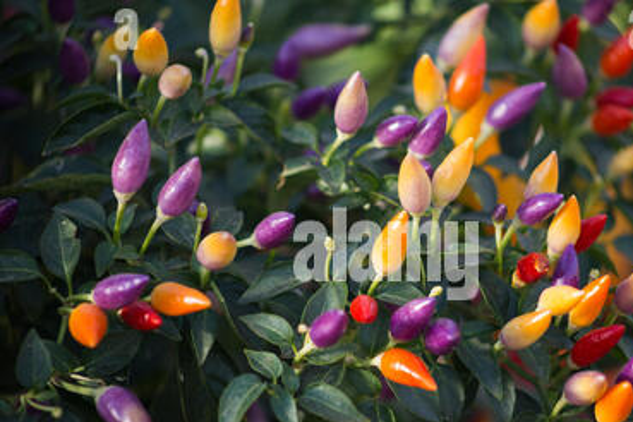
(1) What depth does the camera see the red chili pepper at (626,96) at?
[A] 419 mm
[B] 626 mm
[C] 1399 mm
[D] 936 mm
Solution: [B]
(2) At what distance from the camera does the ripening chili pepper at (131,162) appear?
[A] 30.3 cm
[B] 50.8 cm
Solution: [B]
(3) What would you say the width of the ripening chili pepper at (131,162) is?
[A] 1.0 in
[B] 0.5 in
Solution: [B]
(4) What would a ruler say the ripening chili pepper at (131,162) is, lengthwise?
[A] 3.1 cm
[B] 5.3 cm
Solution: [A]
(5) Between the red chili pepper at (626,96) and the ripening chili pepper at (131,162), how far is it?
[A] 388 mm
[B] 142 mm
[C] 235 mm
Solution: [C]
